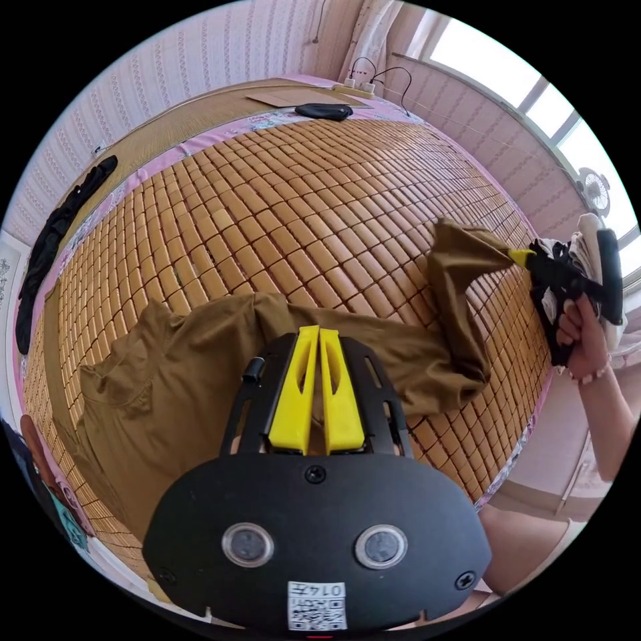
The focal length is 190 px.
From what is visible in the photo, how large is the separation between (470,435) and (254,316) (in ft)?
0.945

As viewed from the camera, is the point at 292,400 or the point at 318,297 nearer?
the point at 292,400

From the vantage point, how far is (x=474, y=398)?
0.180 metres

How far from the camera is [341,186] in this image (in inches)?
8.80

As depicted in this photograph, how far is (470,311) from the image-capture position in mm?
196

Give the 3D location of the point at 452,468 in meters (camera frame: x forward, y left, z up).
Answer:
(0.159, -0.161, -0.176)

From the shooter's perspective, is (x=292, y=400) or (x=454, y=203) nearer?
(x=292, y=400)

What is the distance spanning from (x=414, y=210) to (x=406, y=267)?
0.372 feet

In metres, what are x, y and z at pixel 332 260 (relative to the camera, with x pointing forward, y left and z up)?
(0.193, -0.011, 0.070)

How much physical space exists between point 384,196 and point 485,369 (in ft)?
0.894

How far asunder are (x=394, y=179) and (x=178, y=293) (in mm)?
354

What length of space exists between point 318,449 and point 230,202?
0.303 meters

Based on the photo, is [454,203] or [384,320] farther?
[454,203]

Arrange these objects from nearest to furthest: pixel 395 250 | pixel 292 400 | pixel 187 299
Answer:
1. pixel 292 400
2. pixel 187 299
3. pixel 395 250

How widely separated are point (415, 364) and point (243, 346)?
0.168 metres

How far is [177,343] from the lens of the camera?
149 mm

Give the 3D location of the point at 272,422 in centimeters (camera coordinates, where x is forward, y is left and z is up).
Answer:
(6.5, 1.9, -3.6)

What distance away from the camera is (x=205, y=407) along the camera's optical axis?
145mm

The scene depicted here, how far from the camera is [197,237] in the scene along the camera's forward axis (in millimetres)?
178

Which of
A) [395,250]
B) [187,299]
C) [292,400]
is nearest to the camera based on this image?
[292,400]

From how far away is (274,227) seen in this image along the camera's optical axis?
192 millimetres

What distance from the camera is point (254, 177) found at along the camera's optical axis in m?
0.208

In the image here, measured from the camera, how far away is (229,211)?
19.0 cm
